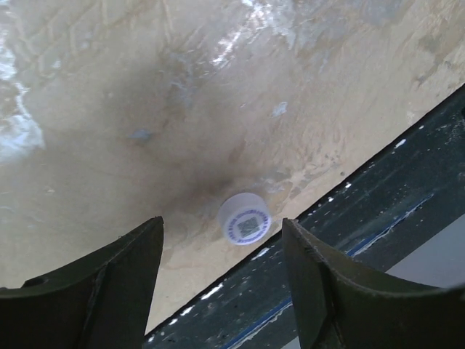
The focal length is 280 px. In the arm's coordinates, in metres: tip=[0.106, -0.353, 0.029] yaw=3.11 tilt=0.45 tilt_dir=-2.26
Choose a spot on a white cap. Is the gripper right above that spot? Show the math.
White cap: at (244, 218)
Spot straight below the gripper: (213, 205)
Offset right in the image ~ 0.015 m
Offset up in the image ~ -0.004 m
Image right, in the arm's axes = (cos(yaw), sin(yaw)) = (cos(3.11), sin(3.11)) = (-1.000, 0.032)
Image up, in the arm's axes = (-sin(yaw), cos(yaw)) = (-0.032, -1.000)
Move = offset right * image right + offset up * image up = 0.015 * (-1.000, 0.032) + (-0.004) * (-0.032, -1.000) = (-0.015, 0.004) m
Goal = tip + move = (0.106, -0.353) + (-0.015, 0.004) = (0.091, -0.349) m
Distance to move = sqrt((-0.015)**2 + 0.004**2) = 0.016 m
Lined up (within 0.02 m)? 0.016 < 0.02, so yes
